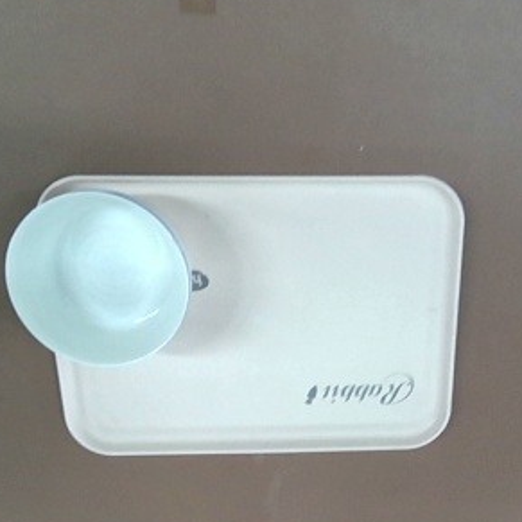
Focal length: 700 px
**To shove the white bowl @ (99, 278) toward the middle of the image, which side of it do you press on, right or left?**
left

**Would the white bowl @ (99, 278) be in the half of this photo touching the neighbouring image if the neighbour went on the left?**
yes

